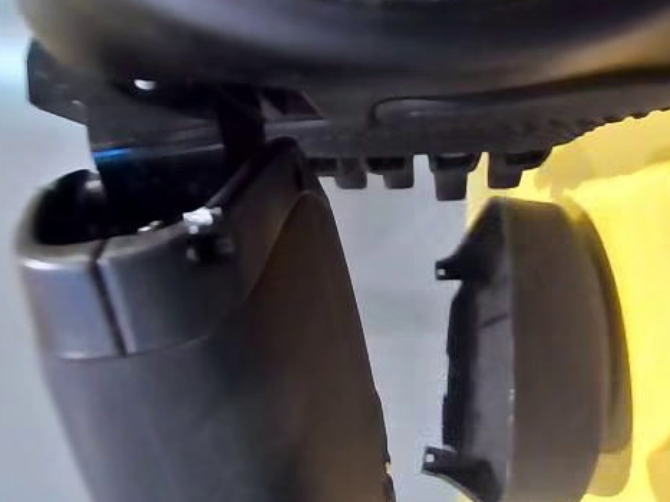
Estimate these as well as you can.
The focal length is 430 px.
**Range to the spot at [621, 453]?**
15.1 centimetres

**Is it the spot at [106, 233] or the spot at [547, 211] that's farther from the camera?**
the spot at [547, 211]

**How far away does the spot at [131, 17] sit from the point where this was shot?**
5.2 centimetres

